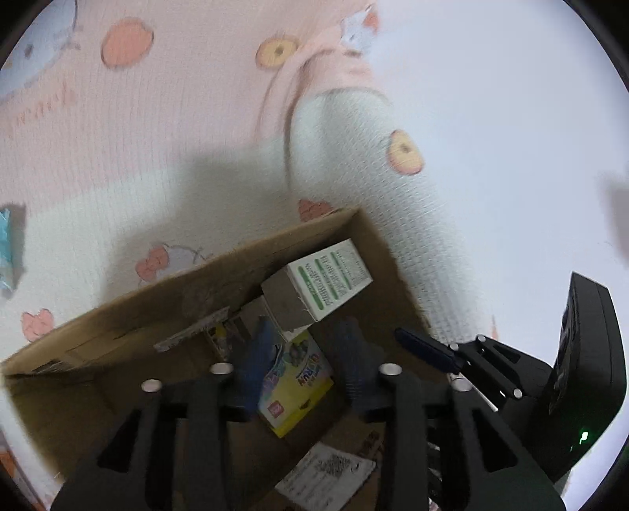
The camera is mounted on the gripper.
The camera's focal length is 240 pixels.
Query: Answer this for the image: the point at column 276, row 137 closer to the camera than the point at column 181, row 317?
Result: no
Query: I'm checking: the point at column 296, row 466 further than 10 centimetres from the camera?
Result: yes
Query: Measured from the camera, is the point at column 205, row 401 farther than the point at column 303, row 353?
Result: no
